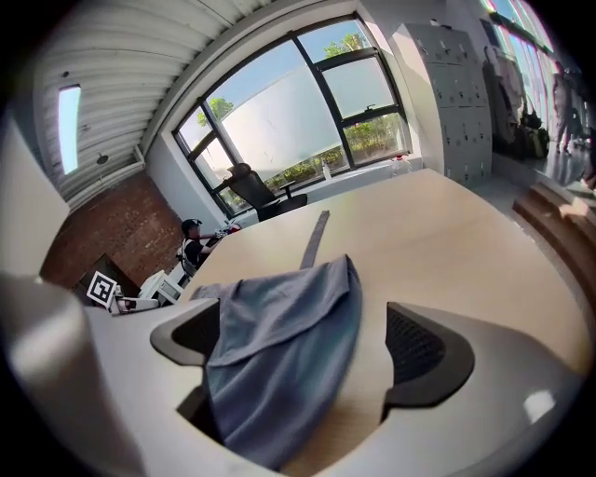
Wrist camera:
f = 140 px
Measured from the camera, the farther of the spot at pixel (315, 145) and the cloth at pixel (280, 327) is the spot at pixel (315, 145).
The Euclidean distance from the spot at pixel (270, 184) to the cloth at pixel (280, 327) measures 239.1 centimetres.
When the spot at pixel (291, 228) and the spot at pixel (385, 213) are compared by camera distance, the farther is the spot at pixel (291, 228).
